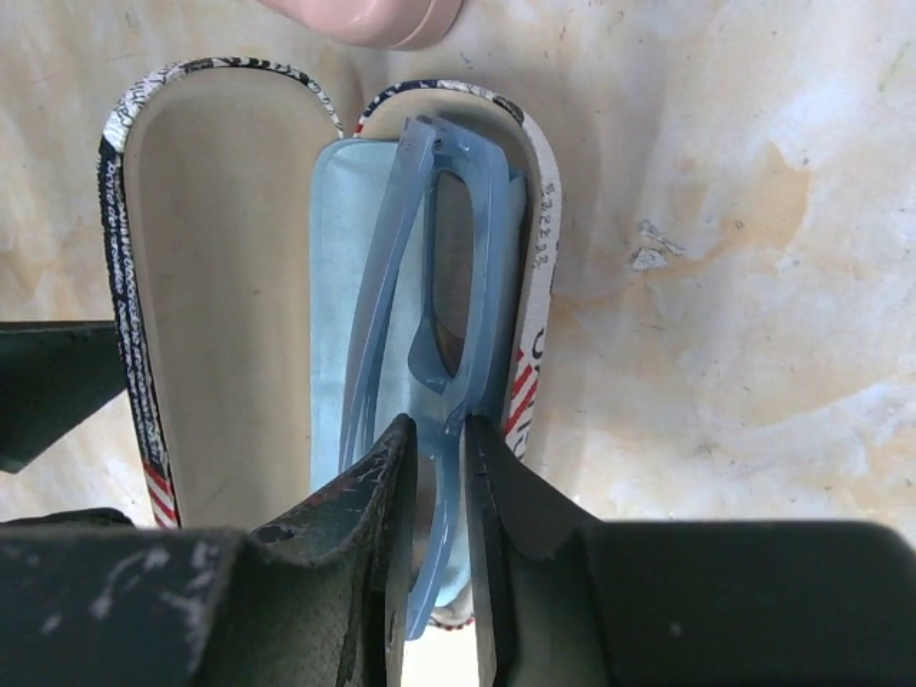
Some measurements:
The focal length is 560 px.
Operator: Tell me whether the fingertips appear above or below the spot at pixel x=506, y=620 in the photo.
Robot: Above.
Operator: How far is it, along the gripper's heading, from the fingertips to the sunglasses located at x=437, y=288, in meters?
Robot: Roughly 0.03 meters.
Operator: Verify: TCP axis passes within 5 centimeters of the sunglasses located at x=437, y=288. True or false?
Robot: true
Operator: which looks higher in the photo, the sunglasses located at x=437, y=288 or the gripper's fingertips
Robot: The sunglasses located at x=437, y=288.
